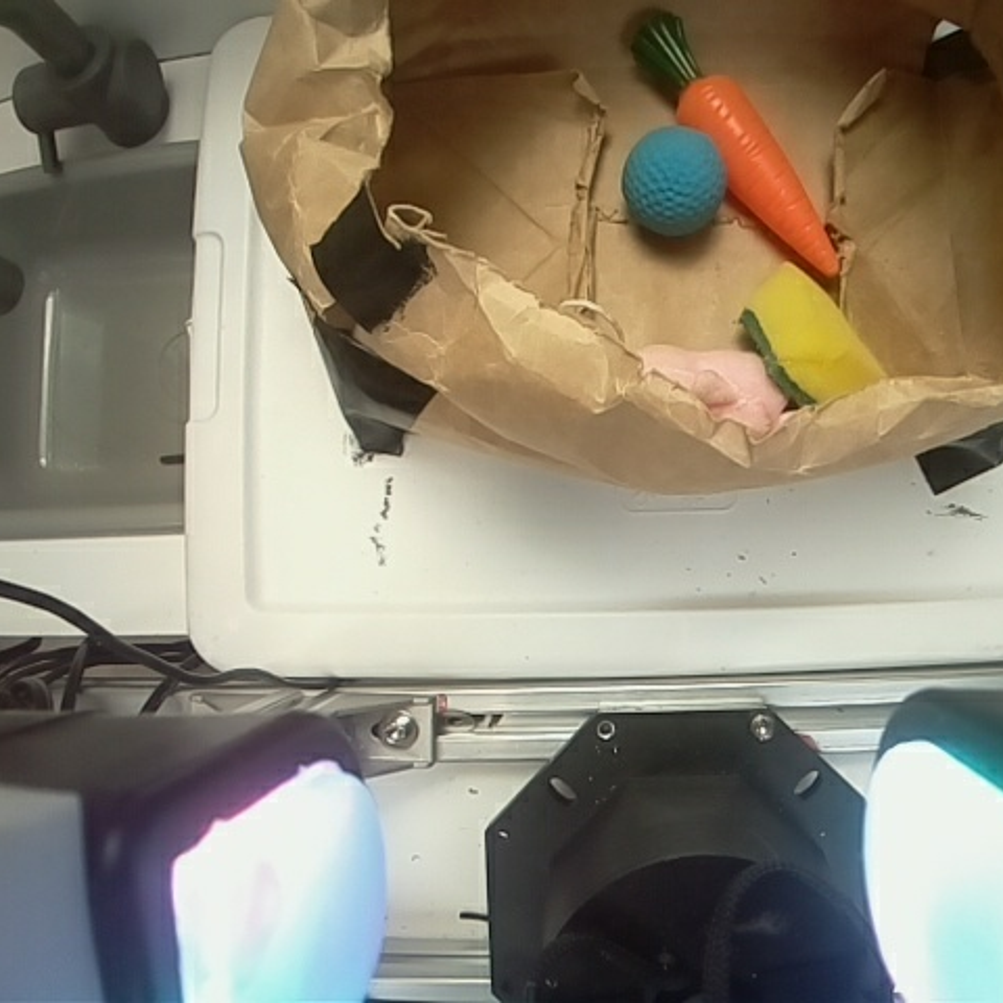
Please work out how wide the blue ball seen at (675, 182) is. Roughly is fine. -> Roughly 4 centimeters.
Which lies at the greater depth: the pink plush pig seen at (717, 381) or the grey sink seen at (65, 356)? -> The grey sink.
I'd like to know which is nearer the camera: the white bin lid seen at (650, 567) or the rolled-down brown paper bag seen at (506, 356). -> The rolled-down brown paper bag.
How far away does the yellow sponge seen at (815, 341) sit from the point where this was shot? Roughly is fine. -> Roughly 25 centimeters.
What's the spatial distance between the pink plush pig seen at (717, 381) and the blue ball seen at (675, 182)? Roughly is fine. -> Roughly 8 centimeters.
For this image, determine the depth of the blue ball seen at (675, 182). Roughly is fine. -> Roughly 26 centimeters.
